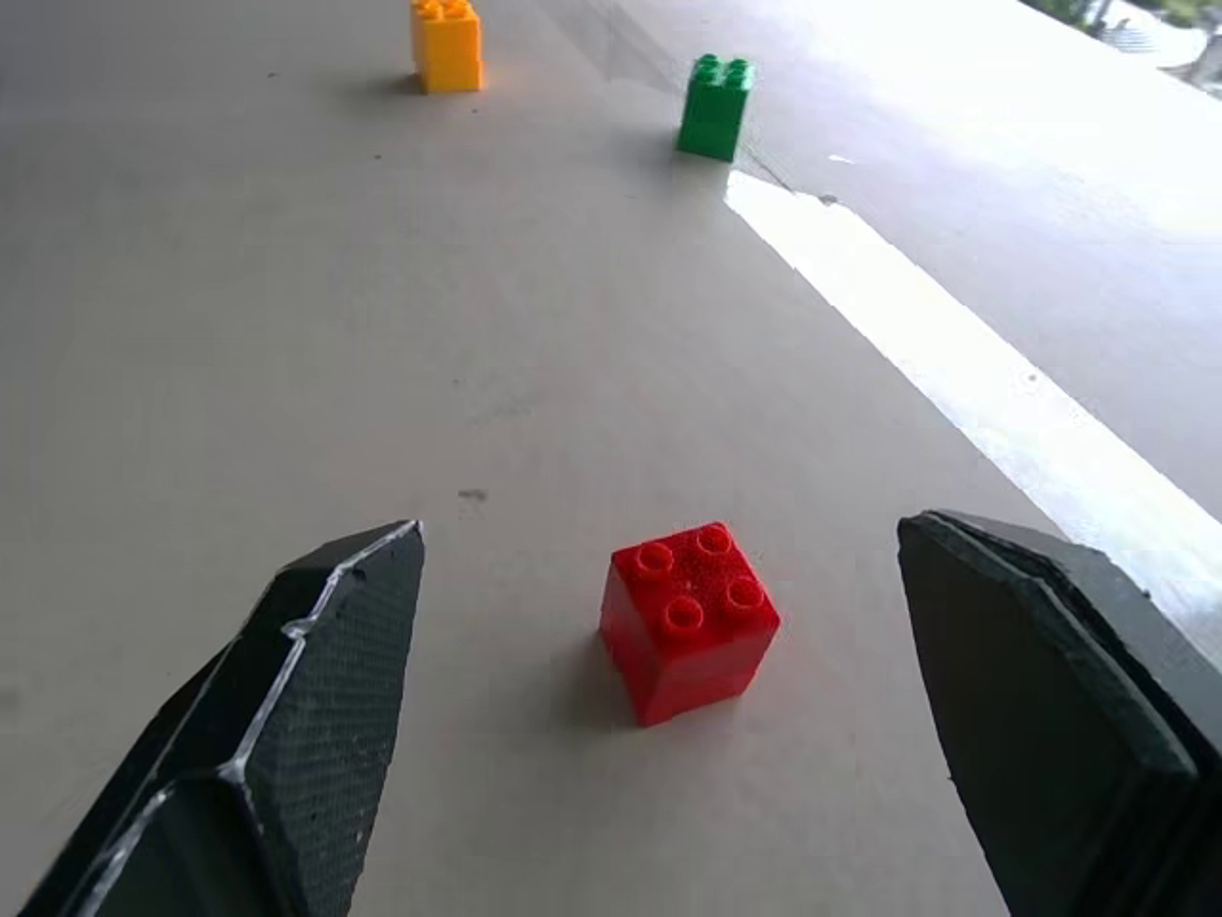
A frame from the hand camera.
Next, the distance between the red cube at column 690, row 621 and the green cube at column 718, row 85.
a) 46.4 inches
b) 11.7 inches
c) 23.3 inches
b
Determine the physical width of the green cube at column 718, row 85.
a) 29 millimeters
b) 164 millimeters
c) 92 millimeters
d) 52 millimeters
a
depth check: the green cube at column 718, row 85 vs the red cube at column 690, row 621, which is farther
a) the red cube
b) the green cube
b
